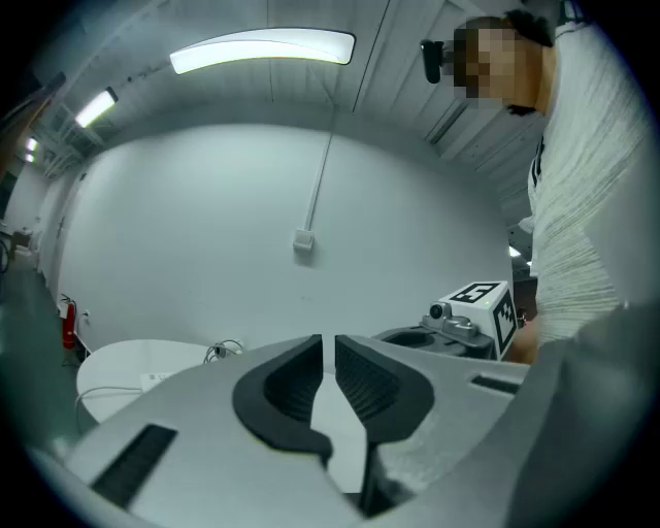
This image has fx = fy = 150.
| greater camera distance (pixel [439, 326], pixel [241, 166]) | pixel [241, 166] |
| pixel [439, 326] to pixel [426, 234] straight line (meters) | 0.885 |
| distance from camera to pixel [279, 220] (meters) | 0.749 |
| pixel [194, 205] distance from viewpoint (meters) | 0.698 |
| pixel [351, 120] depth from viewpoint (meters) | 0.974 |
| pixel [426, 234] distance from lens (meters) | 0.870 |
